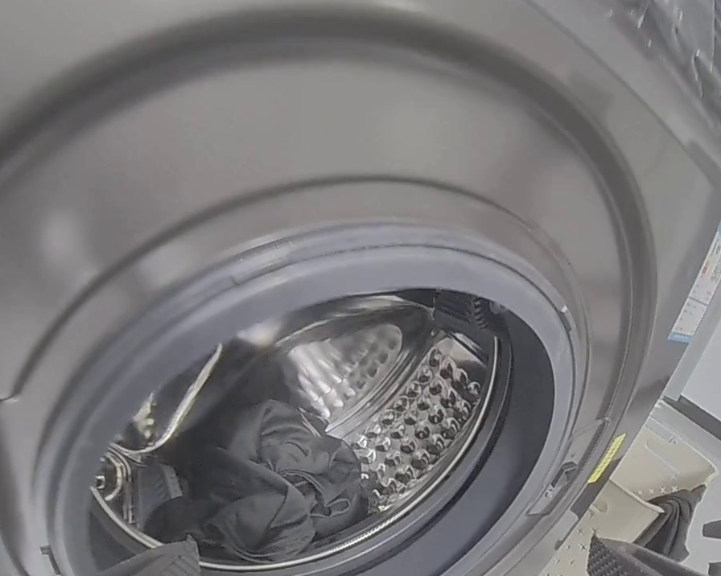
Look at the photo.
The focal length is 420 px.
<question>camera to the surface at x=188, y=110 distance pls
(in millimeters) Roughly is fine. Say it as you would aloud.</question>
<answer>one hundred nine millimetres</answer>
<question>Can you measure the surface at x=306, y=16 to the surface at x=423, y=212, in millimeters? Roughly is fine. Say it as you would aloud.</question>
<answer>seventy-nine millimetres</answer>
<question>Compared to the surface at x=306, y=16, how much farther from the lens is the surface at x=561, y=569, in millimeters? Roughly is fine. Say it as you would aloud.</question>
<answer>four hundred fifty-eight millimetres</answer>
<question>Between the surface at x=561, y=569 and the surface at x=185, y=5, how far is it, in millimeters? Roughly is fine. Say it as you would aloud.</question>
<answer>eight hundred fifteen millimetres</answer>
